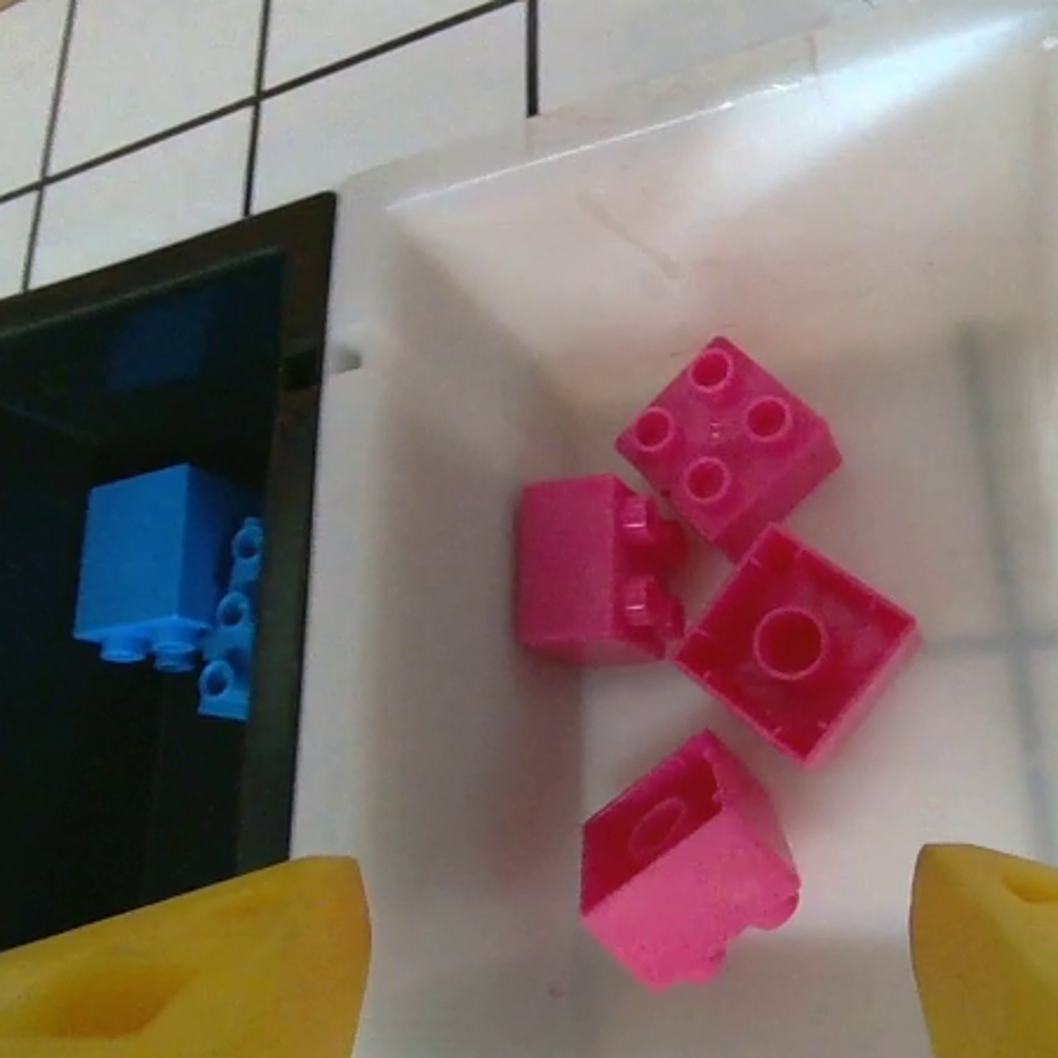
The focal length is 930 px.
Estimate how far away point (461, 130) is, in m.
0.260
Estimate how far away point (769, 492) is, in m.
0.178
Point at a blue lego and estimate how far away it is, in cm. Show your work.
Position in the image: (161, 525)
Edge pixels: (112, 659), (186, 466)
Span in pixels = √((186 - 112)² + (659 - 466)²) = 207 px
True span ≈ 4.9 cm
Depth = focal length × true span / span in pixels = 930 × 4.9 / 207 = 22.0 cm
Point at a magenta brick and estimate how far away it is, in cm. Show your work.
Position in the image: (725, 443)
Edge pixels: (668, 386), (794, 508)
Span in pixels = √((794 - 668)² + (508 - 386)²) = 175 px
True span ≈ 3.5 cm
Depth = focal length × true span / span in pixels = 930 × 3.5 / 175 = 18.6 cm
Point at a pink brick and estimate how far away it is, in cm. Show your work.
Position in the image: (798, 647)
Edge pixels: (721, 588), (872, 703)
Span in pixels = √((872 - 721)² + (703 - 588)²) = 190 px
True span ≈ 3.3 cm
Depth = focal length × true span / span in pixels = 930 × 3.3 / 190 = 16.2 cm
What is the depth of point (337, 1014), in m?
0.085
